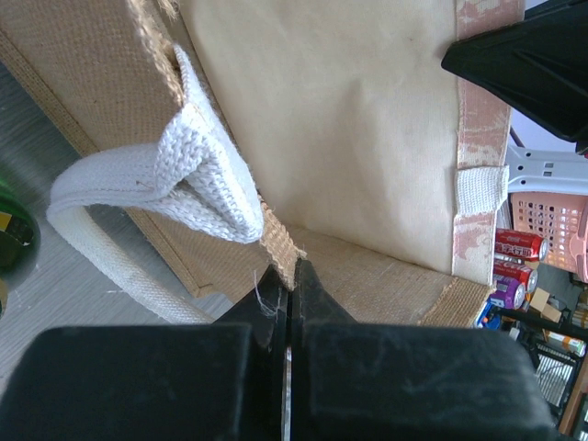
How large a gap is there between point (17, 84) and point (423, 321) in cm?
34.7

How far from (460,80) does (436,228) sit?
110mm

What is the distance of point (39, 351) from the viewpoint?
0.033 metres

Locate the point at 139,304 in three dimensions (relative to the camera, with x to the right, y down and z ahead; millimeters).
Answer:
(-153, 82, 355)

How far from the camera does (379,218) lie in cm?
29.2

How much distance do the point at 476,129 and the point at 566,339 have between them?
3848 millimetres

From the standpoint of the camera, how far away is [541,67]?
0.573 ft

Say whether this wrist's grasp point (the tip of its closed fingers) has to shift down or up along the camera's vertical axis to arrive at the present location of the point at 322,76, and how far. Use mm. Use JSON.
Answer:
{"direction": "up", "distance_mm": 112}

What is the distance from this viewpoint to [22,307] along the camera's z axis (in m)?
0.294

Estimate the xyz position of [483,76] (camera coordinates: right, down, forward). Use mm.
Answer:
(103, -79, 195)

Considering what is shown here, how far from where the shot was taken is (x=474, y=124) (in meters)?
0.213

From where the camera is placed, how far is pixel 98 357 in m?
0.032

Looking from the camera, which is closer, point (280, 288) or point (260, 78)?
point (280, 288)

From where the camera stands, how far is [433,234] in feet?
0.906

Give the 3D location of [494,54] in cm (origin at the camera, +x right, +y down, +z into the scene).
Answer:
(10.4, -8.7, 18.4)

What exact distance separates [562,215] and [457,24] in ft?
2.807

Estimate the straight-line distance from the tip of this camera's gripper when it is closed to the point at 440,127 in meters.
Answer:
0.139

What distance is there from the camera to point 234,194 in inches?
3.22

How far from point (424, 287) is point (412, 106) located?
0.141 m

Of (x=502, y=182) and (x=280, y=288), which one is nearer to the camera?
(x=280, y=288)

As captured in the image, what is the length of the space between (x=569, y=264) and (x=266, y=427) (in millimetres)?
1081

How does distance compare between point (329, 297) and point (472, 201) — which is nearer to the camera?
point (329, 297)

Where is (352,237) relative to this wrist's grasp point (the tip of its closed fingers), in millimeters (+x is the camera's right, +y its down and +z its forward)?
(54, -3, 173)

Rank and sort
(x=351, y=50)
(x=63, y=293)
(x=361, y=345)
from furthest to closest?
(x=63, y=293) → (x=351, y=50) → (x=361, y=345)

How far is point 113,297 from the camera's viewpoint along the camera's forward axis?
33.9 cm

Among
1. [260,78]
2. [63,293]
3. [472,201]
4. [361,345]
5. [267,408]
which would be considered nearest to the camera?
[361,345]

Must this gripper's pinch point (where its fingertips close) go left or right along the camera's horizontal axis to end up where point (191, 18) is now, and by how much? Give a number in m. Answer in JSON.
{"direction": "left", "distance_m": 0.071}
